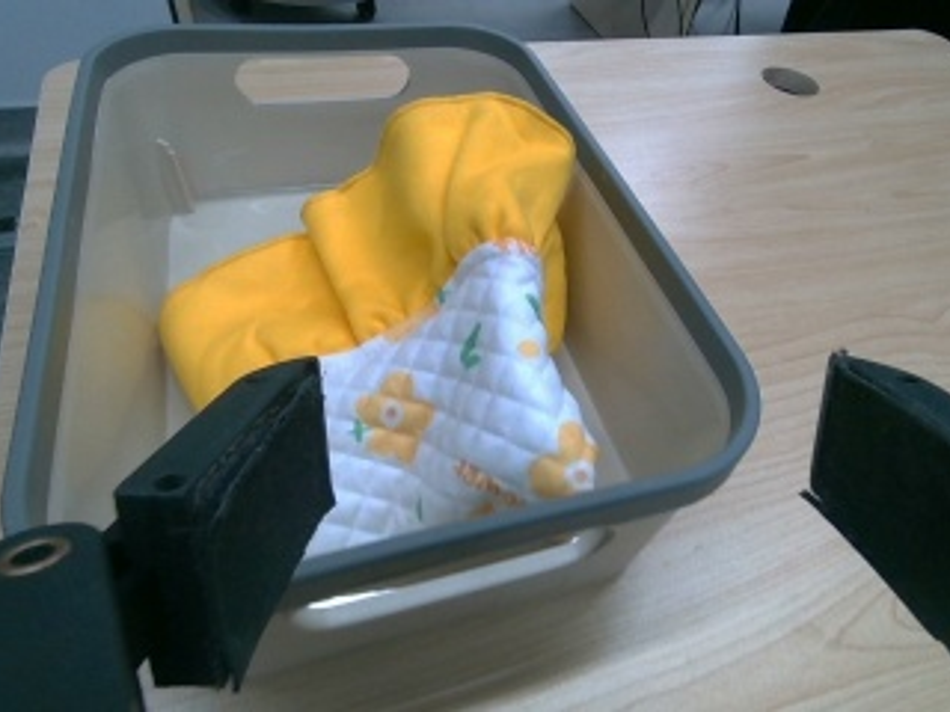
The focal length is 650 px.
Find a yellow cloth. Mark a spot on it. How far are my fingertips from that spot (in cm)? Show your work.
Where the fingertips would meet: at (560, 399), depth: about 11.4 cm
Yellow cloth: at (464, 185), depth: about 22.5 cm
Ahead = object depth - fingertip depth = 22.5 - 11.4 = 11.1 cm
Right of the fingertips: about -2.4 cm
Down from the fingertips: about -6.7 cm
Straight-line distance = sqrt(ahead^2 + right^2 + down^2) = sqrt(11.1^2 + (-2.4)^2 + (-6.7)^2) = 13.2 cm
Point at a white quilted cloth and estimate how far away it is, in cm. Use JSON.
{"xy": [464, 443], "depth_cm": 19.5}
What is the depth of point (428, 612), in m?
0.19
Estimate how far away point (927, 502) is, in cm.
7.6
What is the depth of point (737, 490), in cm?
27.2
